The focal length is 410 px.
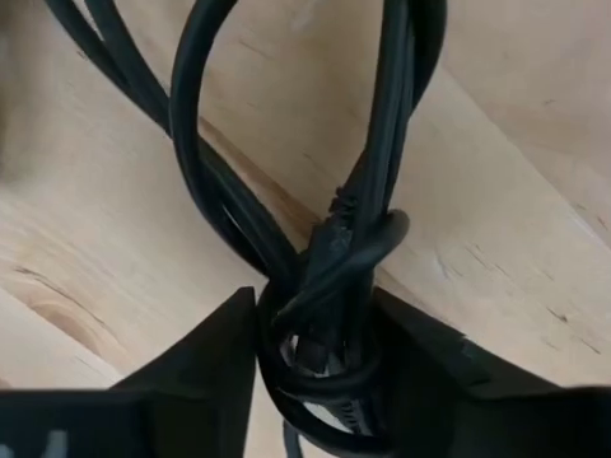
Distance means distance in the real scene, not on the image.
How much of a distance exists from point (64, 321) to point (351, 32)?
12.6 centimetres

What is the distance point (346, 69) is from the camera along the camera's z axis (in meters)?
0.095

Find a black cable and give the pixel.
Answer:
(185,103)

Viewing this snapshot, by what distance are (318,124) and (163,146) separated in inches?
1.63

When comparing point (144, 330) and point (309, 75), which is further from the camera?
point (144, 330)

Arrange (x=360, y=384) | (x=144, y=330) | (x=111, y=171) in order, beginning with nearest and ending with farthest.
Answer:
(x=360, y=384)
(x=111, y=171)
(x=144, y=330)

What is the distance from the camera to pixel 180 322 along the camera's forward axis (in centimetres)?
13.0

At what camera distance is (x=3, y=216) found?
0.388 ft

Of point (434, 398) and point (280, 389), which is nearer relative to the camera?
point (434, 398)

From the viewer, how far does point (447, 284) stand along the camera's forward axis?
113mm

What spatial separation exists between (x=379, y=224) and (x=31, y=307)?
0.122 meters

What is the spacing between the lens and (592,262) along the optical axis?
0.108 metres

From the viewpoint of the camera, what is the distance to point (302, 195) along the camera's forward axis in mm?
108

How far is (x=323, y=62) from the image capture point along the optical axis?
0.094 metres

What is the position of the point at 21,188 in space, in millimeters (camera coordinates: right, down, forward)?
(-83, -12, 114)

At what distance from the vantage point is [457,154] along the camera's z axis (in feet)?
0.323

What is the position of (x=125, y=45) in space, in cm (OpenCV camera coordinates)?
(-3.9, -4.0, 8.6)

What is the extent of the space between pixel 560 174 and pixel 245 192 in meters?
0.073
